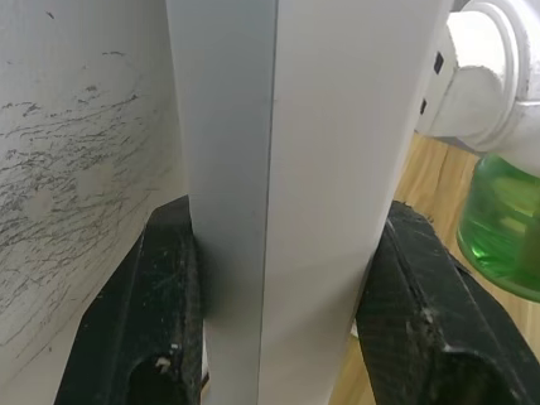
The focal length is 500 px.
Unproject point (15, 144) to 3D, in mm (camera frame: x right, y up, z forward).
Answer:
(-43, 10, 81)

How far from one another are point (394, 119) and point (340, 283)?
0.027 m

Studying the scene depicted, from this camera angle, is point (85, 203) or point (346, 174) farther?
point (85, 203)

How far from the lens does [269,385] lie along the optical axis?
0.315 ft

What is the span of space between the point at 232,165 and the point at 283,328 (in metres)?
0.033

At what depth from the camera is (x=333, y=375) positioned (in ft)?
0.327

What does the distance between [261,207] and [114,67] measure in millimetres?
45

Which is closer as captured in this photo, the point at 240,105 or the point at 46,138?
the point at 240,105

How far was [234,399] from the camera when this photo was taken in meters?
0.103

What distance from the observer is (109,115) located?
0.311 ft

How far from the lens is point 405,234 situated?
7.7 centimetres

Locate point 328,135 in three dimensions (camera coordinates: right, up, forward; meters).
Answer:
(0.007, 0.008, 0.060)

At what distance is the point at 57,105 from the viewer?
0.084m

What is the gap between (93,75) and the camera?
0.284 feet

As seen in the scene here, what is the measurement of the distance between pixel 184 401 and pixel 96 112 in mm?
56

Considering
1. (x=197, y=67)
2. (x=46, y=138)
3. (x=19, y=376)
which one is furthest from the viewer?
(x=19, y=376)

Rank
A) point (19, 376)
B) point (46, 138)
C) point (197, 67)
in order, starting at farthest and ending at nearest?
point (19, 376) > point (46, 138) > point (197, 67)

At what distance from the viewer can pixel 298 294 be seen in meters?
0.077

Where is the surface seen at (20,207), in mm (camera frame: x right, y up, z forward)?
(-46, -1, 89)

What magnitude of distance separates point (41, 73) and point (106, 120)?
0.063 feet

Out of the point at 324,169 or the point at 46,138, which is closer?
the point at 324,169

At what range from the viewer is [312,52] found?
5.3cm
